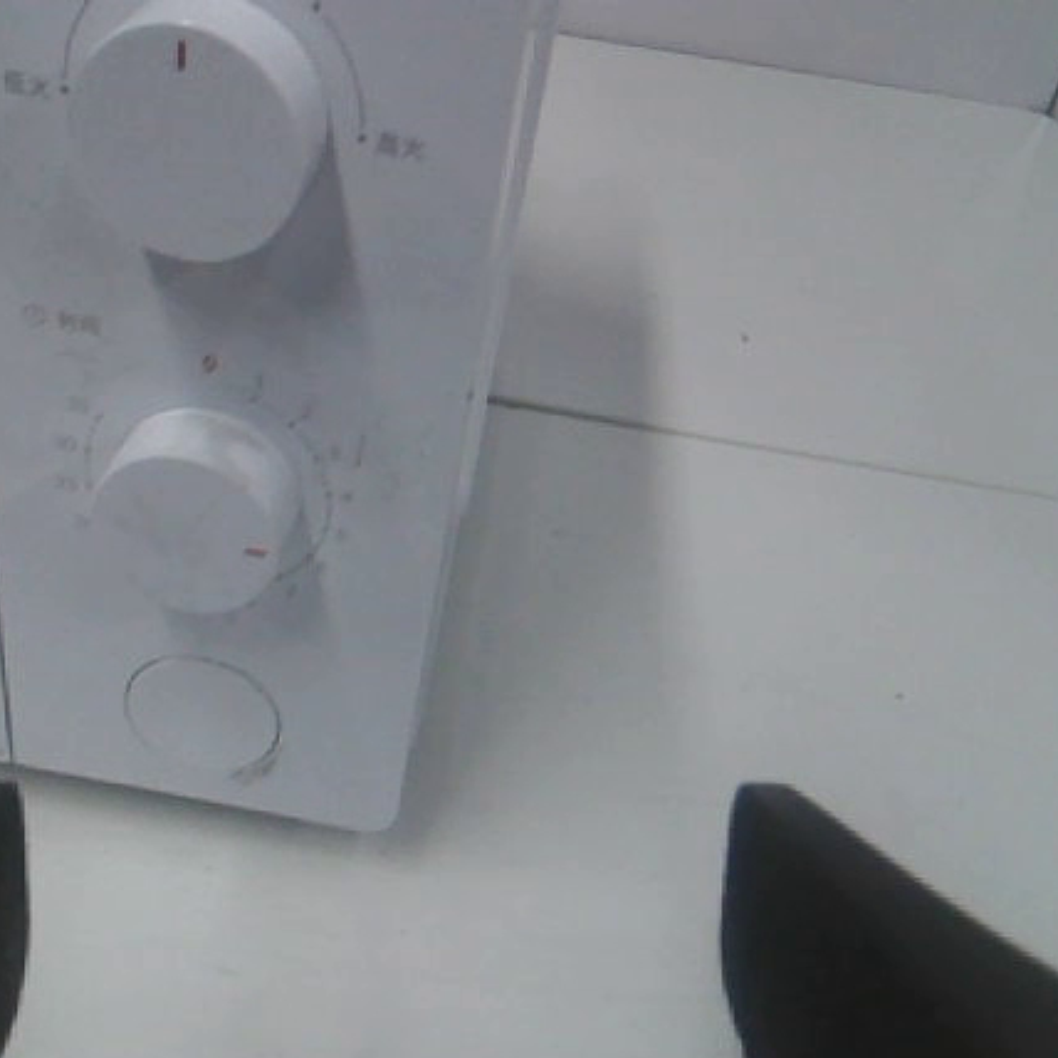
the button width (real) - 3.4 centimetres.
distance from camera to the button - 27.5 centimetres.
